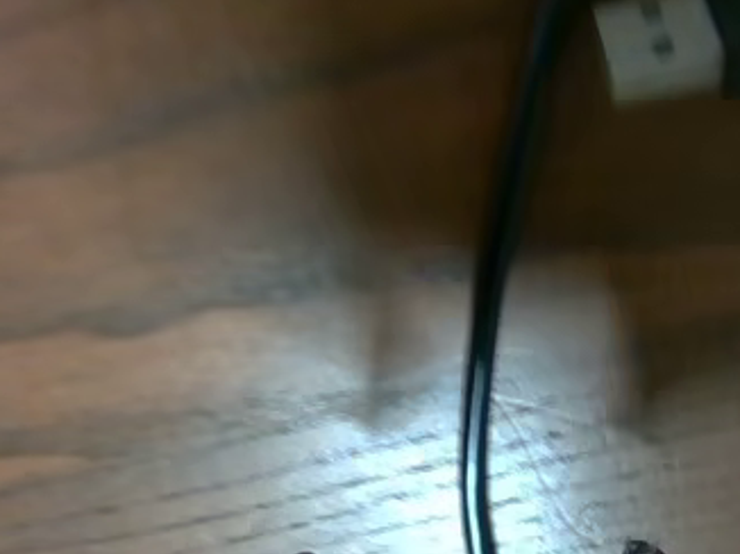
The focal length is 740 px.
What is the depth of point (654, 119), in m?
0.10
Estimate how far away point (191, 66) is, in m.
0.10
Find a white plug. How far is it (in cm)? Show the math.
Location: (654, 23)
Opposite edges: (606, 57), (717, 32)
Size in pixels = sqrt((717 - 606)^2 + (57 - 32)^2) = 114 px
Physical size ≈ 1.4 cm
Depth = focal length * physical size / size in pixels = 740 * 1.4 / 114 = 9.1 cm
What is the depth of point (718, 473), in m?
0.12
